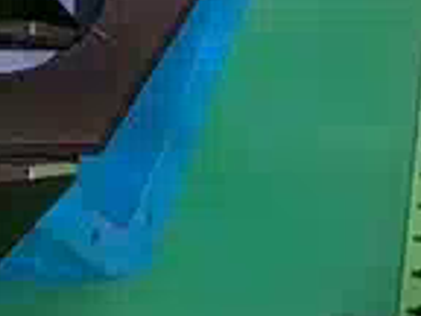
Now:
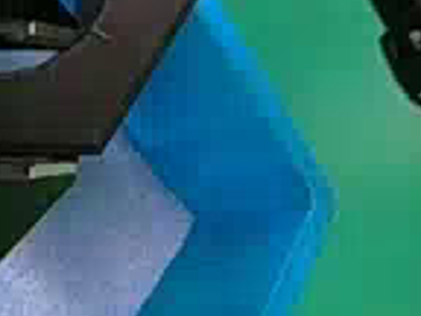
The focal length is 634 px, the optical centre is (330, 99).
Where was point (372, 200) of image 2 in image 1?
out of view
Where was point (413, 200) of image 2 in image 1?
out of view
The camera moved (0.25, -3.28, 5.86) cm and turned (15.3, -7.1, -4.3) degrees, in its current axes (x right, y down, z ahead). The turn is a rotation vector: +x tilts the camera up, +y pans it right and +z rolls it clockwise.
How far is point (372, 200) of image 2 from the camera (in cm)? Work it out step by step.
Match in image 1: out of view, so can't triangulate
Estimated depth ≈ 63.9 cm
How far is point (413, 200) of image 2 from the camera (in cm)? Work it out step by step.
Match in image 1: out of view, so can't triangulate
Estimated depth ≈ 71.6 cm
